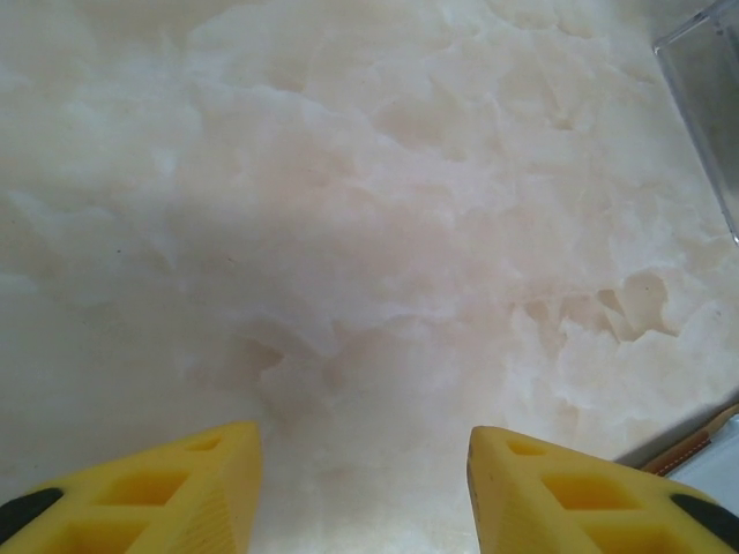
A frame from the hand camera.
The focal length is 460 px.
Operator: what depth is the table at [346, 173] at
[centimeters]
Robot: 13.8
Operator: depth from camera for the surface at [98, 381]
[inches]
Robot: 4.1
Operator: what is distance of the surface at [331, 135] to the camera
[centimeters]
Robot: 13.8
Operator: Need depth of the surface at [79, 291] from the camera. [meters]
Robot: 0.106
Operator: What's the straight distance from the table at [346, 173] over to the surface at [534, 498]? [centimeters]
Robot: 10.2
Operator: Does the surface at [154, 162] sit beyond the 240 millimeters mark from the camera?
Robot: no
